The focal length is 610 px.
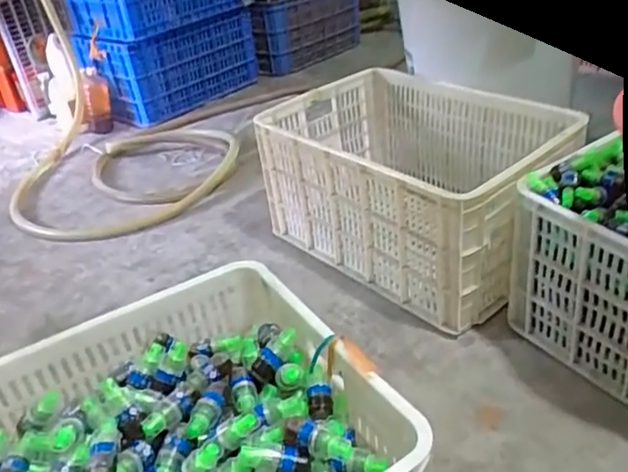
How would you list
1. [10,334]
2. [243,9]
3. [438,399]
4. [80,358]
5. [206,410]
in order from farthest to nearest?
[243,9]
[10,334]
[438,399]
[80,358]
[206,410]

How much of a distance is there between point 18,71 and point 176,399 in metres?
1.933

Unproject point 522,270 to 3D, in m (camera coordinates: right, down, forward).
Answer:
(0.379, 0.063, 1.097)

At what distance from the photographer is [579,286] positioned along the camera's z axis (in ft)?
3.161

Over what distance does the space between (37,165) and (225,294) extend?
135.8 cm

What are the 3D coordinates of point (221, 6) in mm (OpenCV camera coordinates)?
(-356, -880, 2325)

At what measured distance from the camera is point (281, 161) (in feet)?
4.431

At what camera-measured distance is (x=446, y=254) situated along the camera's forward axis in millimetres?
1067

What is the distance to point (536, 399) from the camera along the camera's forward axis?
1.028 meters

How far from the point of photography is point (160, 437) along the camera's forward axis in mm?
707

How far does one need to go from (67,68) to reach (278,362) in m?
1.775

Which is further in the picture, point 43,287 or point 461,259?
point 43,287

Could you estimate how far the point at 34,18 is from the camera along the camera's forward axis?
2053mm

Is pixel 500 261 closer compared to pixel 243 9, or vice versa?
pixel 500 261

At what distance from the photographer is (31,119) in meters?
2.366

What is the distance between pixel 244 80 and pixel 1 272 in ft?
4.553

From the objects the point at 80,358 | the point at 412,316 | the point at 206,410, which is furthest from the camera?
the point at 412,316

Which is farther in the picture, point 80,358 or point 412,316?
point 412,316

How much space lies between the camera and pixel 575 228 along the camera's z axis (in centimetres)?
91.2

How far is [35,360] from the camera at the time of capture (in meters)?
0.786

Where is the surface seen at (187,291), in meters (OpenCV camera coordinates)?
(-0.179, 0.078, 0.857)

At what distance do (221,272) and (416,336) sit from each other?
0.432 m

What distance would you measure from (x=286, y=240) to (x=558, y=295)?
0.680 meters
